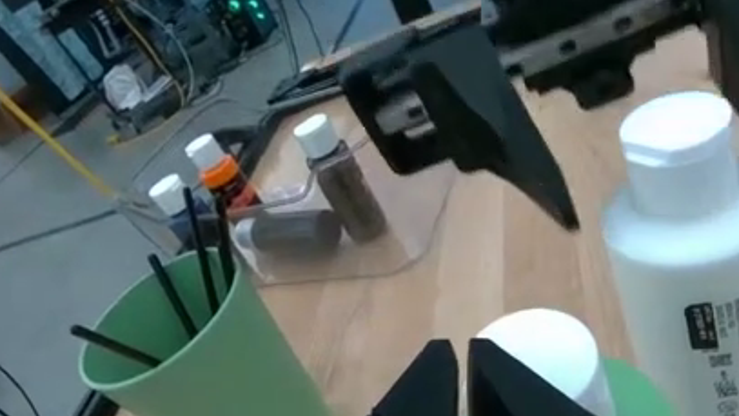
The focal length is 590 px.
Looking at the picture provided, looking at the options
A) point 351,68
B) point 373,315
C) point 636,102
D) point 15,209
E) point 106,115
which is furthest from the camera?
point 106,115

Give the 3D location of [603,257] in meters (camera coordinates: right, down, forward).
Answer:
(0.140, 0.029, 0.343)

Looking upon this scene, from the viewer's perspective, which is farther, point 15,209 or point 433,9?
point 15,209

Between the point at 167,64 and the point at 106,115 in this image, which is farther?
the point at 106,115

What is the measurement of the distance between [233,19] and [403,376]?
15.954ft

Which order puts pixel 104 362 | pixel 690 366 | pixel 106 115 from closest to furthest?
pixel 690 366
pixel 104 362
pixel 106 115

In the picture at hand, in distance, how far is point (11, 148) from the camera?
210.38 inches

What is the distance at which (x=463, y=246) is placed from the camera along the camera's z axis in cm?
41.4

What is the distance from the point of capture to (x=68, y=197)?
379.4cm

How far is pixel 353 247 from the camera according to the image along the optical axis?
0.473 m

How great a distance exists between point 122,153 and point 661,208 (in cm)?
445.6

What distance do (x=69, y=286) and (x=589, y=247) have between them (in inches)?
115.88

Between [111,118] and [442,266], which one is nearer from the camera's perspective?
[442,266]

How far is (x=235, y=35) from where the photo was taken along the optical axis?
4631 millimetres

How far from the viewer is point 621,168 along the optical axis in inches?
15.88

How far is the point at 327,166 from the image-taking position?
0.425 meters

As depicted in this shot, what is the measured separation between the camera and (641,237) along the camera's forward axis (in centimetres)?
15.5

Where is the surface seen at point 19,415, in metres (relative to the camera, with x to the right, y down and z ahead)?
(-1.269, 0.753, 2.127)

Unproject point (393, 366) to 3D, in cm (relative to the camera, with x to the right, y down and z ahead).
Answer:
(1.5, 9.6, 35.2)

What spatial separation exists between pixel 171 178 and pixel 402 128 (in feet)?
0.933

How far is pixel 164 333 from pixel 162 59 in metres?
4.502

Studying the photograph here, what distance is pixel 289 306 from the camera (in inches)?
17.73

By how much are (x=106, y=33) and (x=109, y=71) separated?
259 millimetres
